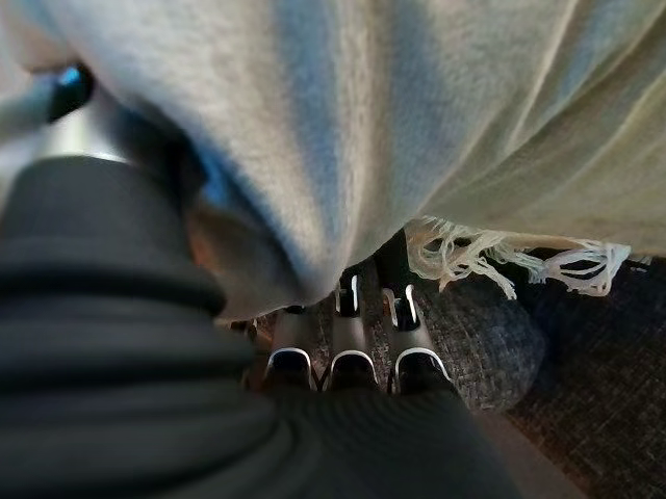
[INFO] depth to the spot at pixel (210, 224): 71 mm
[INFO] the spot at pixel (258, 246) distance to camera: 73 mm
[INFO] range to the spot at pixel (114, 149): 56 mm
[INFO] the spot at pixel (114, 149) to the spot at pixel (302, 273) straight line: 44 mm
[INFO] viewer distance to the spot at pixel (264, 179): 63 mm
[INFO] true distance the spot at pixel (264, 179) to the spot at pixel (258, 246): 18 mm
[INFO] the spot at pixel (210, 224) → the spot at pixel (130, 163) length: 19 mm
